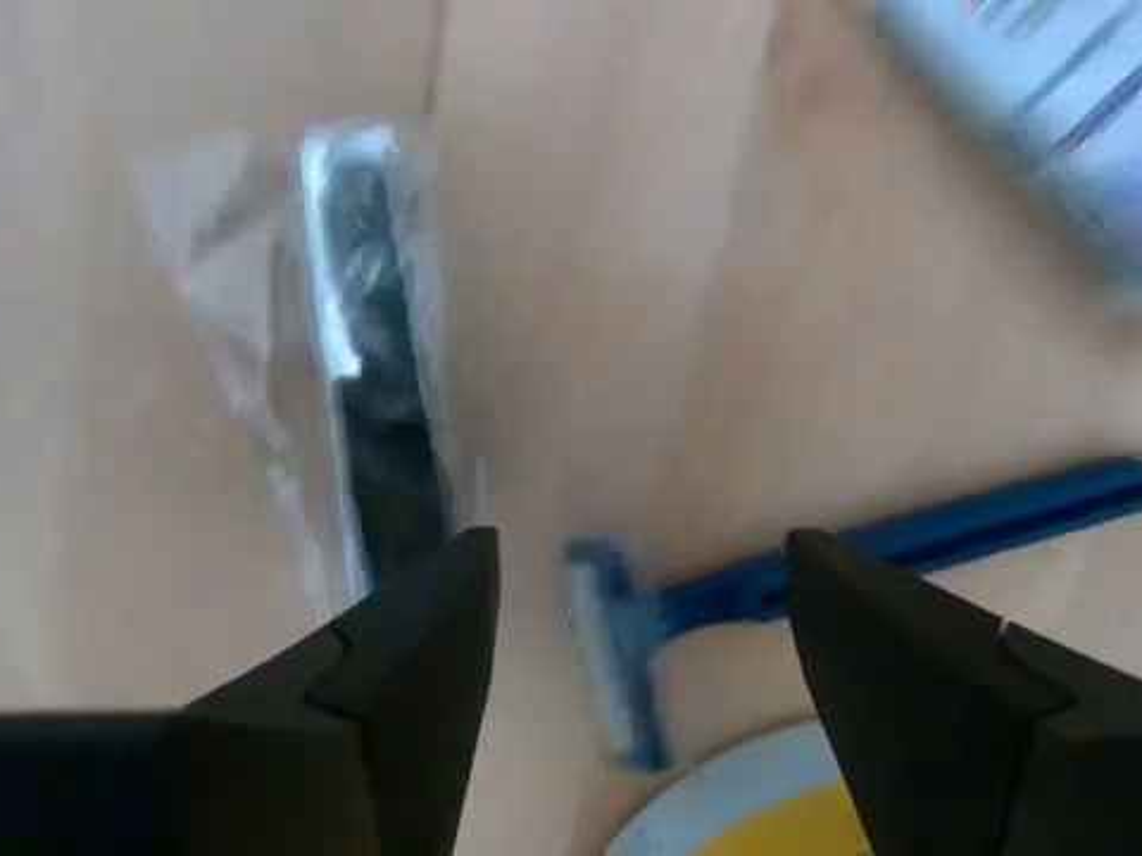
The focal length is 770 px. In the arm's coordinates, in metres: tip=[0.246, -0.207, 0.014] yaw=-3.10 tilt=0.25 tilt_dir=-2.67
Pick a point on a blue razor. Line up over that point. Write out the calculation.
Blue razor: pixel (1000, 517)
Where the gripper would land: (609, 518)
Error right in the image ≈ 0.074 m
Error up in the image ≈ -0.005 m
Image right, in the arm's axes = (cos(yaw), sin(yaw)) = (cos(-3.10), sin(-3.10)) = (-0.999, -0.042)
Image up, in the arm's axes = (-sin(yaw), cos(yaw)) = (0.042, -0.999)
Move = error right * image right + error up * image up = 0.074 * (-0.999, -0.042) + (-0.005) * (0.042, -0.999) = (-0.074, 0.002) m
New position = tip + move = (0.246, -0.207) + (-0.074, 0.002) = (0.172, -0.205) m
Distance to move = sqrt((-0.074)^2 + 0.002^2) = 0.074 m
Lined up to begin with (within 0.02 m)? 0.074 >= 0.02, so no
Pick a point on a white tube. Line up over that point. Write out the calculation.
White tube: pixel (1107, 143)
Where the gripper would land: (609, 518)
Error right in the image ≈ 0.070 m
Error up in the image ≈ 0.059 m
Image right, in the arm's axes = (cos(yaw), sin(yaw)) = (cos(-3.10), sin(-3.10)) = (-0.999, -0.042)
Image up, in the arm's axes = (-sin(yaw), cos(yaw)) = (0.042, -0.999)
Move = error right * image right + error up * image up = 0.070 * (-0.999, -0.042) + 0.059 * (0.042, -0.999) = (-0.067, -0.062) m
New position = tip + move = (0.246, -0.207) + (-0.067, -0.062) = (0.179, -0.269) m
Distance to move = sqrt((-0.067)^2 + (-0.062)^2) = 0.091 m
Lined up to begin with (within 0.02 m)? 0.091 >= 0.02, so no
